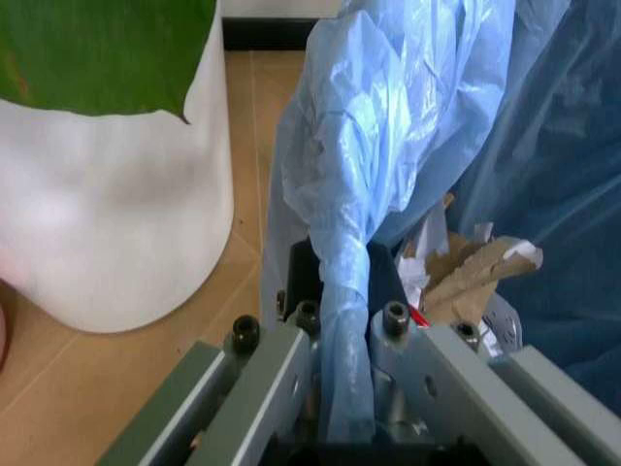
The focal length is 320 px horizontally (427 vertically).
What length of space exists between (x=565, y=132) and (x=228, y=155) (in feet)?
1.325

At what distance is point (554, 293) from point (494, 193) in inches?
2.43

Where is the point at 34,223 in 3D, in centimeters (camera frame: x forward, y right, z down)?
(29.3, -25.7, -0.6)

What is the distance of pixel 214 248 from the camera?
497 millimetres

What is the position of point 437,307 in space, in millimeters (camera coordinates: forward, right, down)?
(196, 80, 35)

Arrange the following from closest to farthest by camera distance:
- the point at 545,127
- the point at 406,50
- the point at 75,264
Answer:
the point at 406,50, the point at 545,127, the point at 75,264

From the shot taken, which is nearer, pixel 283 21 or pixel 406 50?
pixel 406 50

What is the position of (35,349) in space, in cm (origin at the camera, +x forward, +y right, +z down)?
(45.0, -39.3, 12.5)

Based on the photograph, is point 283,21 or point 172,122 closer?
point 172,122

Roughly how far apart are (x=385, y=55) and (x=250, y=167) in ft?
1.753

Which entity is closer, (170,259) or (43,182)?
(43,182)

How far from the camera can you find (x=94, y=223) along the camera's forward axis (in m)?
0.311

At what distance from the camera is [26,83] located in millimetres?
129

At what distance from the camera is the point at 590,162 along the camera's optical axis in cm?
17.5

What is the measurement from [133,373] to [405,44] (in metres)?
0.486

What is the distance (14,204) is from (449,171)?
348 mm

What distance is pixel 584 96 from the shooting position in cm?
16.7

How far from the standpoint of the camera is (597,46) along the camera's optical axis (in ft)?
0.515

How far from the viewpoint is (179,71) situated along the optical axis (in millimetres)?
169

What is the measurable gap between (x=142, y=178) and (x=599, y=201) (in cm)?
35.3

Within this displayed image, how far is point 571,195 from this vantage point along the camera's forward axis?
0.185 meters

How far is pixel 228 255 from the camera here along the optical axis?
540 millimetres

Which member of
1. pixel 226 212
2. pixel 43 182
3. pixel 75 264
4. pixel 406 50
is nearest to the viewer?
pixel 406 50
